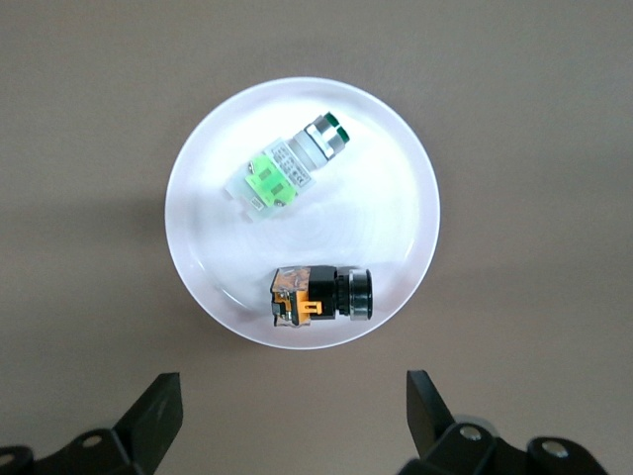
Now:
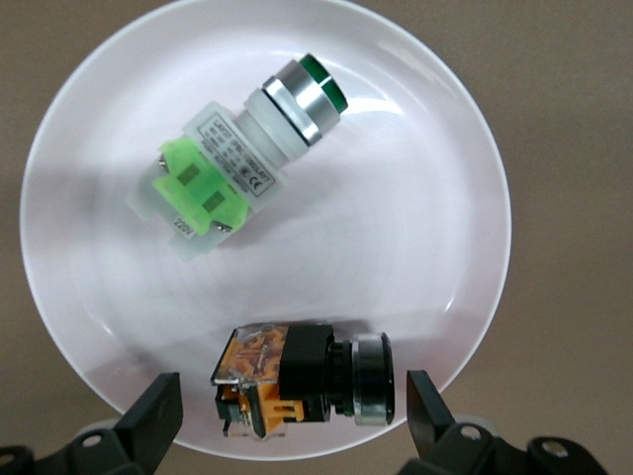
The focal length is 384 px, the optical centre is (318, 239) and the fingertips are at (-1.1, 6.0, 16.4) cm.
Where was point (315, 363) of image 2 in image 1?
[328, 282]
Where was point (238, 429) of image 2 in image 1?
[282, 322]
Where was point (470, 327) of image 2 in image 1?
[416, 273]
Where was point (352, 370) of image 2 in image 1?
[349, 287]
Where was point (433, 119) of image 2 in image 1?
[397, 148]
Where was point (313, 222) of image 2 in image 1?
[327, 205]
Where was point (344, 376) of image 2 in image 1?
[345, 290]
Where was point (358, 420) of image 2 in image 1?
[352, 317]
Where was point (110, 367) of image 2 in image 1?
[203, 289]
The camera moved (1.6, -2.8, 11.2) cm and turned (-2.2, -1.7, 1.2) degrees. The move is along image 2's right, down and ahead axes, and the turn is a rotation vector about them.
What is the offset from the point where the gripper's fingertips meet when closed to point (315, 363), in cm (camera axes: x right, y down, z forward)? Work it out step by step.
In image 1: (328, 282)
Lens distortion: small
Corrected for the turn = (328, 282) rotated by (2.2, 1.7, -1.2) degrees = (340, 267)
Parallax in y = 267 - 363 = -96 px
Pixels from centre = 267 - 239 = 28 px
Depth = (focal length * move down - pixels from centre * move ahead) / parallax = (384 * (-2.8) - 28 * 11.2) / (-96) = (-1075.2 - 313.6) / (-96) = -1388.8 / (-96) = 14.5 cm
Right of the camera = (x - centre x) * depth / focal length = (315 - 318) * 14.5 / 384 = -0.1 cm
Down from the camera = (y - centre y) * depth / focal length = (363 - 239) * 14.5 / 384 = 4.7 cm
From the fingertips = (right, down, depth) - fingertips = (-0.1, 4.7, 14.5) - (-1.1, 6.0, 16.4) = (1.0, -1.3, -1.9) cm
Between the fingers? maybe
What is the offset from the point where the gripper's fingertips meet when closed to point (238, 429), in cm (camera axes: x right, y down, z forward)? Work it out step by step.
In image 1: (282, 322)
Lens distortion: small
Corrected for the turn = (282, 322) rotated by (2.2, 1.7, -1.2) degrees = (295, 307)
Parallax in y = 307 - 429 = -122 px
Pixels from centre = 307 - 239 = 68 px
Depth = (focal length * move down - pixels from centre * move ahead) / parallax = (384 * (-2.8) - 68 * 11.2) / (-122) = (-1075.2 - 761.6) / (-122) = -1836.8 / (-122) = 15.1 cm
Right of the camera = (x - centre x) * depth / focal length = (238 - 318) * 15.1 / 384 = -3.1 cm
Down from the camera = (y - centre y) * depth / focal length = (429 - 239) * 15.1 / 384 = 7.5 cm
From the fingertips = (right, down, depth) - fingertips = (-3.1, 7.5, 15.1) - (-1.1, 6.0, 16.4) = (-2.0, 1.5, -1.3) cm
Between the fingers? maybe
